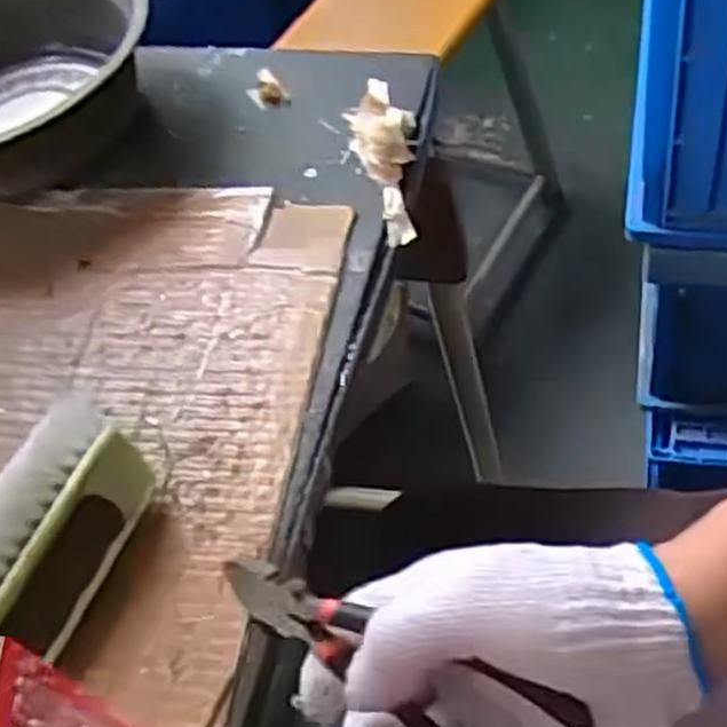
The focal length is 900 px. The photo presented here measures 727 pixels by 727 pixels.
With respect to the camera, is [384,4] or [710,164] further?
[384,4]

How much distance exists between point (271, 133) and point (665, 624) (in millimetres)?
371

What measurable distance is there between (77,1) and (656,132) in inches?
14.82

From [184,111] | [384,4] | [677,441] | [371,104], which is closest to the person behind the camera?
[371,104]

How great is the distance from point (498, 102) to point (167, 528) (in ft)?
4.279

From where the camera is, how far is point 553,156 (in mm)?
1674

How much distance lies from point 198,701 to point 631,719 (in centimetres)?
15.8

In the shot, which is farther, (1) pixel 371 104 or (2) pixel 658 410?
(2) pixel 658 410

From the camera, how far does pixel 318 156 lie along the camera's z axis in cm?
50.6

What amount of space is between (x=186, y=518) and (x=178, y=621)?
0.044m

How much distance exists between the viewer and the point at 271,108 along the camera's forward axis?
54.1cm

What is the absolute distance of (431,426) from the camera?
1123 mm

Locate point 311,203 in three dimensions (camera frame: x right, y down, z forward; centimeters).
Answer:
(-2.6, -8.8, 49.4)

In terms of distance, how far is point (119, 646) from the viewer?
36.4 centimetres

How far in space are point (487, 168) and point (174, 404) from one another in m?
1.182

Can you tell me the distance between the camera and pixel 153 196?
510mm

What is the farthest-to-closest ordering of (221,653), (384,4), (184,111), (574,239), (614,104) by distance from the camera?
(574,239) → (614,104) → (384,4) → (184,111) → (221,653)

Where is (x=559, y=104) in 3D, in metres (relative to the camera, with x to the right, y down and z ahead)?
(0.352, -0.463, 1.553)

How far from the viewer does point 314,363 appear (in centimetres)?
42.0

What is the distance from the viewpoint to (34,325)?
1.547 ft

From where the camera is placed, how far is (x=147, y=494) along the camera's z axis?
389 millimetres

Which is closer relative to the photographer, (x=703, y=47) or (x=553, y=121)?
(x=703, y=47)

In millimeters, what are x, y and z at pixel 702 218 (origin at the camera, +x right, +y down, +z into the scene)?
(252, -108, 633)
